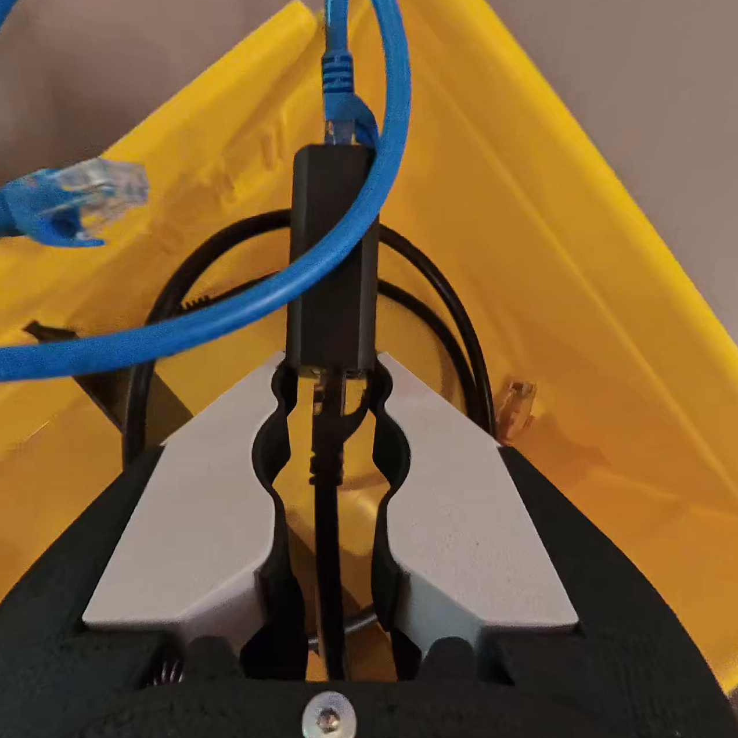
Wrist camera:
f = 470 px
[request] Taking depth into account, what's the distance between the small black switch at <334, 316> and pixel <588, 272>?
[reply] Best guess: 8.4 cm.
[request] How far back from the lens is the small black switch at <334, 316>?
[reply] Maybe 11.2 cm.
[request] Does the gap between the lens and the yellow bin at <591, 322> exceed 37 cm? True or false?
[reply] false
